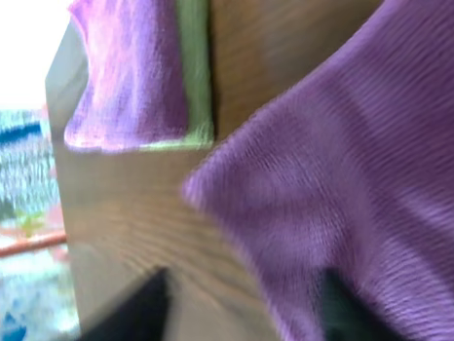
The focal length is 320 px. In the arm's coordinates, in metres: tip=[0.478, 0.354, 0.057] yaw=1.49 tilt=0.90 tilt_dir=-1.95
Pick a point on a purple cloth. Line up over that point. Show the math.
Purple cloth: pixel (382, 179)
Going straight down, the gripper lands at: (335, 248)
Error right in the image ~ 0.015 m
Error up in the image ~ 0.029 m
Image right, in the arm's axes = (cos(yaw), sin(yaw)) = (cos(1.49), sin(1.49)) = (0.081, 0.997)
Image up, in the arm's axes = (-sin(yaw), cos(yaw)) = (-0.997, 0.081)
Move = error right * image right + error up * image up = 0.015 * (0.081, 0.997) + 0.029 * (-0.997, 0.081) = (-0.028, 0.017) m
New position = tip + move = (0.478, 0.354) + (-0.028, 0.017) = (0.450, 0.371) m
Distance to move = sqrt((-0.028)**2 + 0.017**2) = 0.033 m
Lined up before moving (within 0.02 m)? 0.033 >= 0.02, so no
